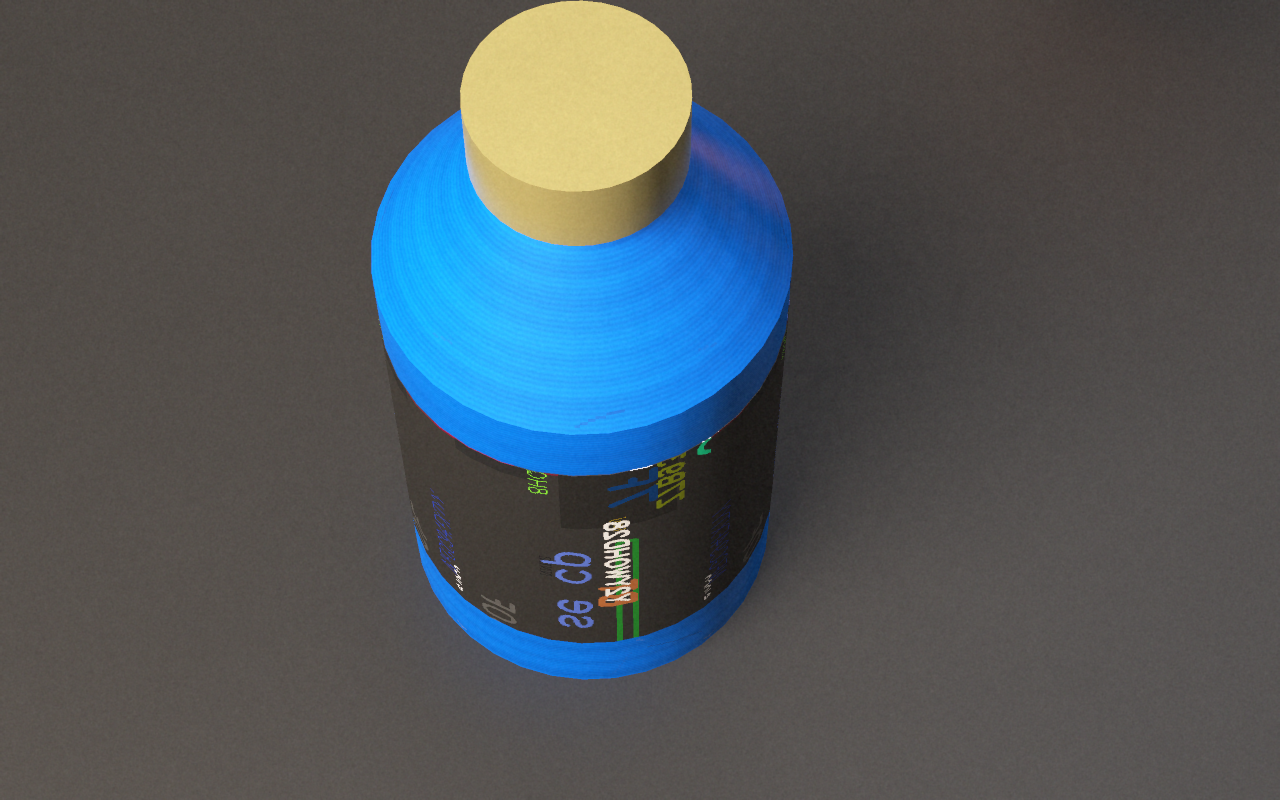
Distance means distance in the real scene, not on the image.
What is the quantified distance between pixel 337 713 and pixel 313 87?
12.5cm

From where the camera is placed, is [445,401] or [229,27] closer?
[445,401]

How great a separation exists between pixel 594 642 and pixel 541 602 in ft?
0.052

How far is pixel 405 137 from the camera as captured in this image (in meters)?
0.493

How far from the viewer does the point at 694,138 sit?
36.7 centimetres

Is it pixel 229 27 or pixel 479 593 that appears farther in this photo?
pixel 229 27

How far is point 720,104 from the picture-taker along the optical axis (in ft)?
1.628

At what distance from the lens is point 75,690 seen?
44.0 centimetres

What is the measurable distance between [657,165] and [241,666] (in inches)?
5.56

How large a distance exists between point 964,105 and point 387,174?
10.7cm

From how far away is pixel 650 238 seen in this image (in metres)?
0.356

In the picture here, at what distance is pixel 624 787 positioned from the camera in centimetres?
43.2

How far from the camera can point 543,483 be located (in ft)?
1.247

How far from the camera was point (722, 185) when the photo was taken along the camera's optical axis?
368 millimetres

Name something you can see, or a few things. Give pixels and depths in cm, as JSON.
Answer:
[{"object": "bottle", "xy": [585, 347], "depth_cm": 36.0}]

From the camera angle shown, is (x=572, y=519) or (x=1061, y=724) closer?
(x=572, y=519)

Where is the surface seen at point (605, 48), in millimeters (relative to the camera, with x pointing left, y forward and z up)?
(4, 351, 46)

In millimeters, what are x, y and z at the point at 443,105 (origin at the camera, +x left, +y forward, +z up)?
(36, 496, 54)
